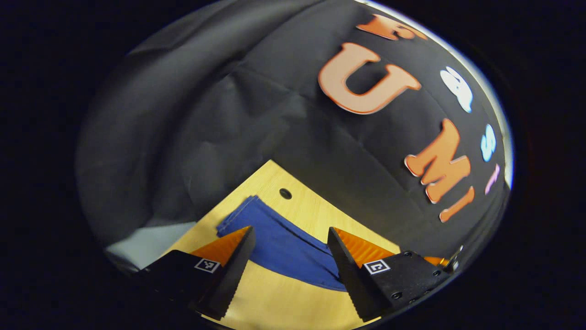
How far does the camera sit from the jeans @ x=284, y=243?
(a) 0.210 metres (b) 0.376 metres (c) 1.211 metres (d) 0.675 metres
(b) 0.376 metres
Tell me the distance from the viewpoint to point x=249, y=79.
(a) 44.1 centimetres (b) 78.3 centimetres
(a) 44.1 centimetres
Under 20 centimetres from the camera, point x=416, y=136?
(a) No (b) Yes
(a) No
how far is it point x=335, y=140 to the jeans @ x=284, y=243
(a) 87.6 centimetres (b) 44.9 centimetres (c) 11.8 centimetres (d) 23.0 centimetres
(b) 44.9 centimetres
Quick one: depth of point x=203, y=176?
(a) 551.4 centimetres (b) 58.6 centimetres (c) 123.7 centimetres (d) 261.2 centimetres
(b) 58.6 centimetres
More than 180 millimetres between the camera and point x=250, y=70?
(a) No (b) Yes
(b) Yes
